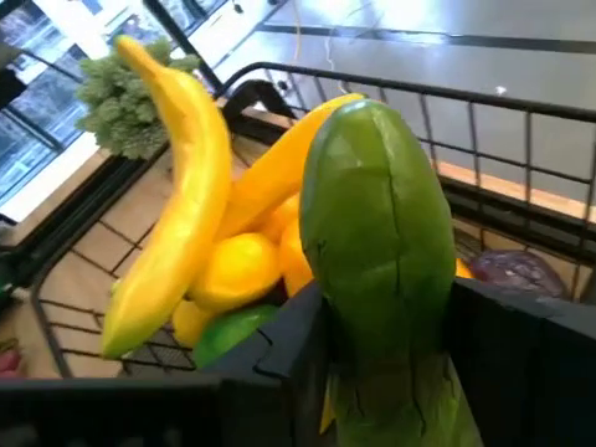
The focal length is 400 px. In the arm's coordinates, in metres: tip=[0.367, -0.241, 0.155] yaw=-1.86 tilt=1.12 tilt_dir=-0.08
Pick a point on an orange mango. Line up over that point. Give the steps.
Orange mango: pixel (276, 168)
Spot straight below the gripper: (388, 293)
Offset right in the image: about -0.089 m
Offset up in the image: about 0.147 m
Image right, in the arm's axes = (cos(yaw), sin(yaw)) = (cos(-1.86), sin(-1.86)) = (-0.285, -0.958)
Image up, in the arm's axes = (-sin(yaw), cos(yaw)) = (0.958, -0.285)
Move = offset right * image right + offset up * image up = -0.089 * (-0.285, -0.958) + 0.147 * (0.958, -0.285) = (0.166, 0.043) m
Target = tip + move = (0.367, -0.241) + (0.166, 0.043) = (0.533, -0.198) m
Distance to move = sqrt(0.166^2 + 0.043^2) = 0.171 m
Lined up to begin with (within 0.02 m)? 0.171 >= 0.02, so no
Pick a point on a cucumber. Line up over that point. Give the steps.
Cucumber: pixel (376, 268)
Spot straight below the gripper: (388, 293)
Offset right in the image: about 0.006 m (measured in the arm's xy plane; from this camera angle, the point appears left of the landing spot)
Offset up in the image: about -0.010 m (measured in the arm's xy plane; from this camera angle, the point appears above the landing spot)
Image right, in the arm's axes = (cos(yaw), sin(yaw)) = (cos(-1.86), sin(-1.86)) = (-0.285, -0.958)
Image up, in the arm's axes = (-sin(yaw), cos(yaw)) = (0.958, -0.285)
Move = offset right * image right + offset up * image up = 0.006 * (-0.285, -0.958) + (-0.010) * (0.958, -0.285) = (-0.011, -0.003) m
Target = tip + move = (0.367, -0.241) + (-0.011, -0.003) = (0.356, -0.244) m
Distance to move = sqrt((-0.011)^2 + (-0.003)^2) = 0.011 m
Lined up to begin with (within 0.02 m)? 0.011 < 0.02, so yes
